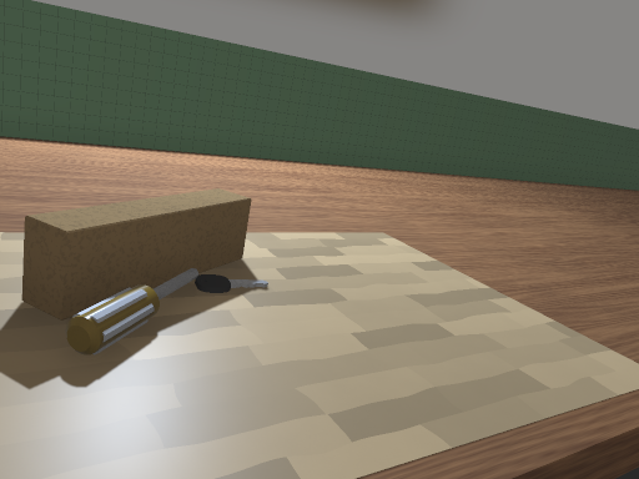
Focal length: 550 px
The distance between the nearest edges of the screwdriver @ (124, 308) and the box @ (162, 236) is 0.9 centimeters.
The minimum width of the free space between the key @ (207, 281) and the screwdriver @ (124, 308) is 0.4 centimeters.
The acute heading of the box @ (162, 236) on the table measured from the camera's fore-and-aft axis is 25 deg.
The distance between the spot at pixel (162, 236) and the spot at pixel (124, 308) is 7.1 centimeters.
